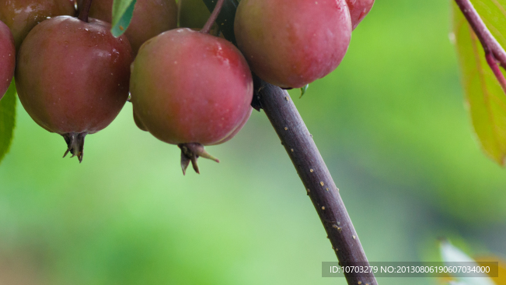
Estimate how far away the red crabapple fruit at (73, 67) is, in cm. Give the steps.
Endpoints: (14, 74), (129, 74)
Actual span ≈ 2.5 cm
Span in pixels = 129 − 14 = 115 px
Focal length ≈ 4120 px
Depth = focal length × actual span / span in pixels = 4120 × 2.5 / 115 = 89.6 cm
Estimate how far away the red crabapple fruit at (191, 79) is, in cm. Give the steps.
Endpoints: (129, 86), (253, 86)
Actual span ≈ 2.6 cm
Span in pixels = 253 − 129 = 124 px
Depth = focal length × actual span / span in pixels = 4120 × 2.6 / 124 = 86.4 cm
